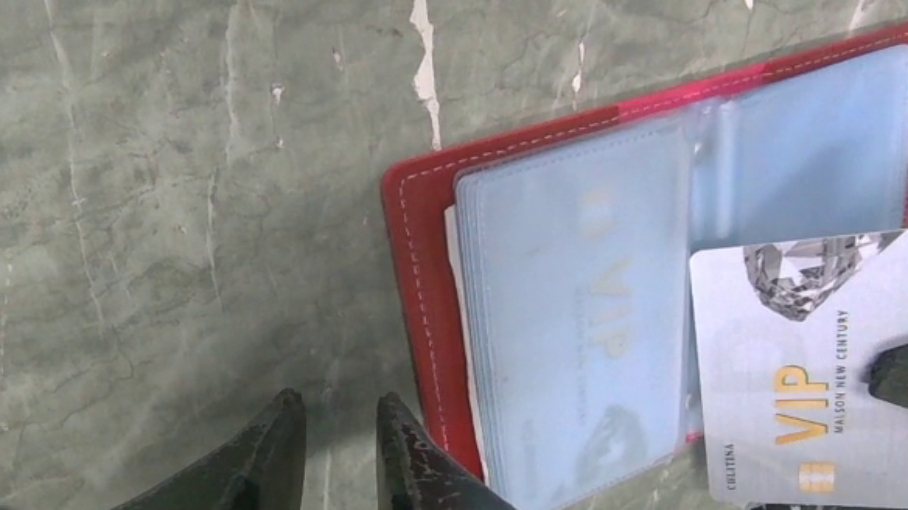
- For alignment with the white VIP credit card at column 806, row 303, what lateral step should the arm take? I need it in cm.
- right: 11.1cm
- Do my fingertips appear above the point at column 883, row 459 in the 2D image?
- yes
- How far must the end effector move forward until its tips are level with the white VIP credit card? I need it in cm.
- 2.5cm
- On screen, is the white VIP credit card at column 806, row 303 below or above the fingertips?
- above
